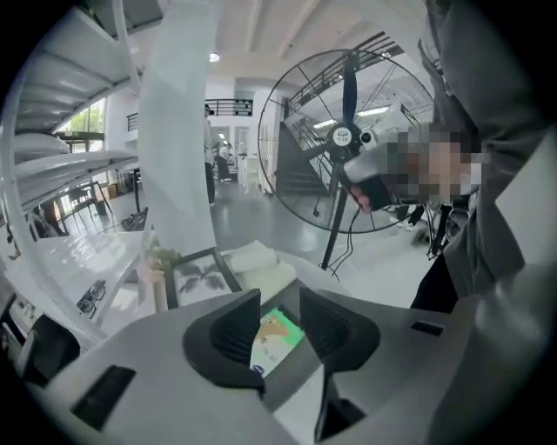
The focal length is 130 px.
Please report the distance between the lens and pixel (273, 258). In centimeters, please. 25.2 centimeters.
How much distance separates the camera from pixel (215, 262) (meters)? 0.241 meters.
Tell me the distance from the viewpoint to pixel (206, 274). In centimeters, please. 21.5 centimeters.
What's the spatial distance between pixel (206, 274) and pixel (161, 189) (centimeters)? 44.9 centimeters.
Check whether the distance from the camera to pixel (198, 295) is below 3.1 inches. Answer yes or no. No.
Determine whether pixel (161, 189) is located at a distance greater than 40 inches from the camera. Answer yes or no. No.
